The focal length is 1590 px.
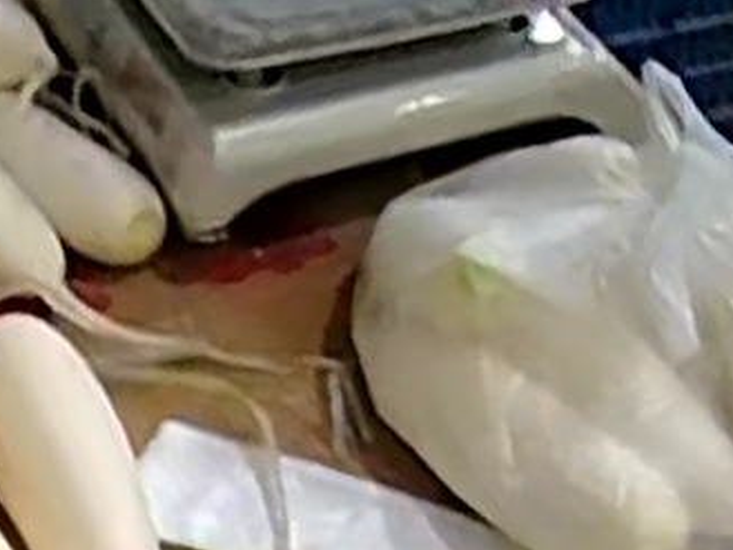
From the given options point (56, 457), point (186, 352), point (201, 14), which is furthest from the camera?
point (201, 14)

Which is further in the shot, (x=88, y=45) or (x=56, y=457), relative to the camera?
(x=88, y=45)

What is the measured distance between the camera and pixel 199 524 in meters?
0.699

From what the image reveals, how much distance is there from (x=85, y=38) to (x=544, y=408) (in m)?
0.399

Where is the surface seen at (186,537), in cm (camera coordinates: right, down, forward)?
(-7.8, 11.5, 69.6)

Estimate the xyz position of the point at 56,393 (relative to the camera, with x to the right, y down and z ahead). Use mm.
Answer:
(-134, 51, 701)

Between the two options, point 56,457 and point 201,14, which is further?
point 201,14

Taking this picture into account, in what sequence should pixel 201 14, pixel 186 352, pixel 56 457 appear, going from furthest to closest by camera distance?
pixel 201 14 > pixel 186 352 > pixel 56 457

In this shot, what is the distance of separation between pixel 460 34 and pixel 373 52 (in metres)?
0.060

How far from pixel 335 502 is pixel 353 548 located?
0.029 m

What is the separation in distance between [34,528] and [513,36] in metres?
0.392

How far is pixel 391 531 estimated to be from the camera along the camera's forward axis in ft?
2.276

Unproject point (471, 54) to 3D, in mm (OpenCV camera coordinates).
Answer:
(58, -122, 886)

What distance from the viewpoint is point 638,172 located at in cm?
71.8

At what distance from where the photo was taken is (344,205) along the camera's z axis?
88.9 cm

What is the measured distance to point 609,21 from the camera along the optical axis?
4.481 feet

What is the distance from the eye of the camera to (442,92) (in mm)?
866

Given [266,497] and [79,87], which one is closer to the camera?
[266,497]

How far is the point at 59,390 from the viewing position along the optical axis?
702 millimetres

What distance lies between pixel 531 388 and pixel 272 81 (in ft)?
0.832

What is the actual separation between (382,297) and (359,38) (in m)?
0.167

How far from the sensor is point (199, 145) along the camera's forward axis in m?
0.831

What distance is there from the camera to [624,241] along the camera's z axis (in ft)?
2.266
